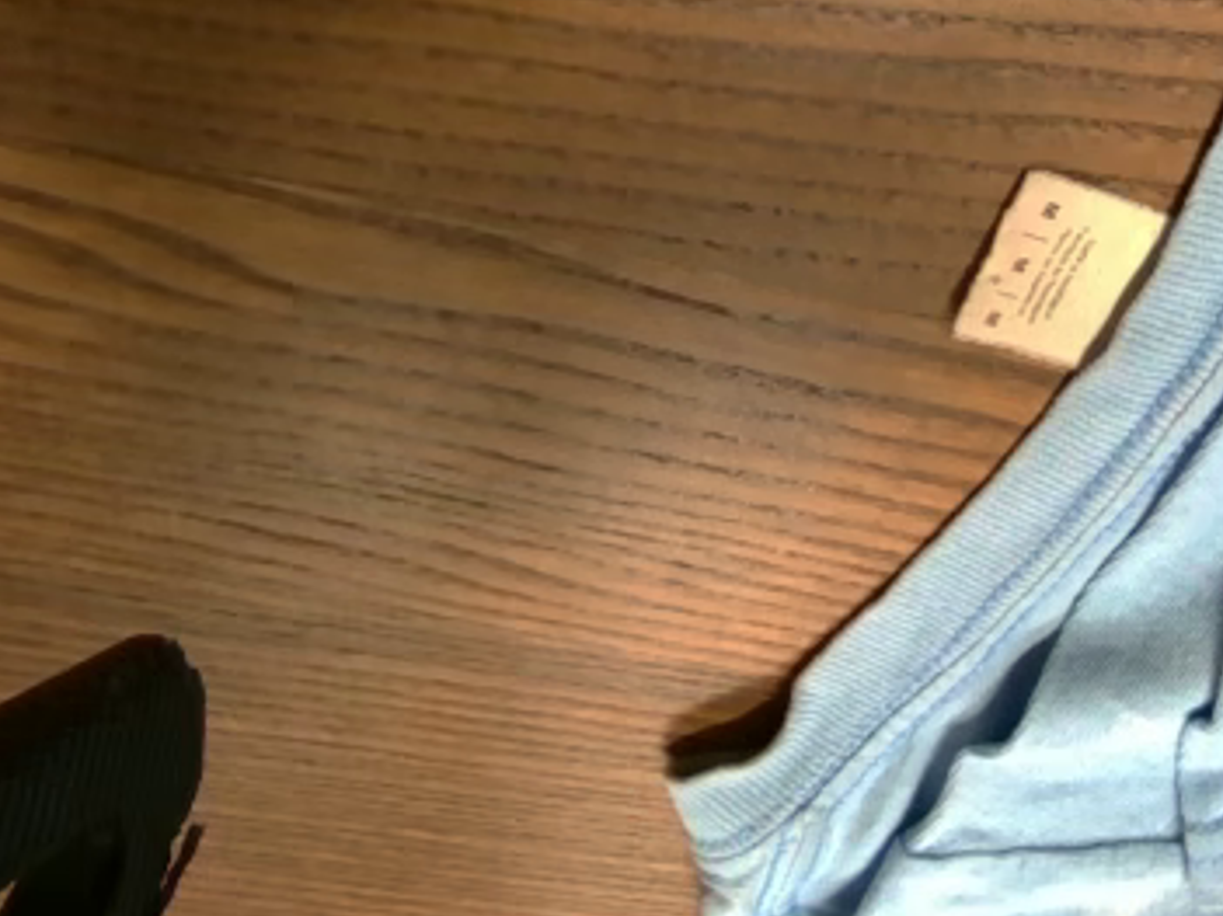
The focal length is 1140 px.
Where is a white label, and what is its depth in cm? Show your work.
Pixel: (1074, 235)
Opposite edges: (1023, 354), (1097, 189)
Size in the image = sqrt((1097 - 1023)**2 + (354 - 189)**2) = 181 px
True size ~ 2.6 cm
Depth = focal length * true size / size in the image = 1140 * 2.6 / 181 = 16.4 cm
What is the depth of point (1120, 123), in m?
0.152
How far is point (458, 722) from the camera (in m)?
0.194
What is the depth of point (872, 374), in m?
0.168
